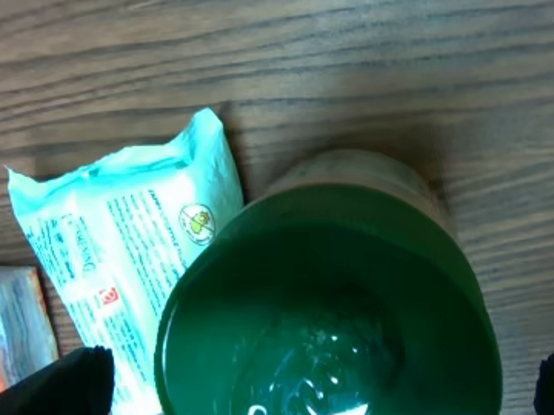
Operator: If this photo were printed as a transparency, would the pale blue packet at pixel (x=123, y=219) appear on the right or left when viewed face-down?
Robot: right
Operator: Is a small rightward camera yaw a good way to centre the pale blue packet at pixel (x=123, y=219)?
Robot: no
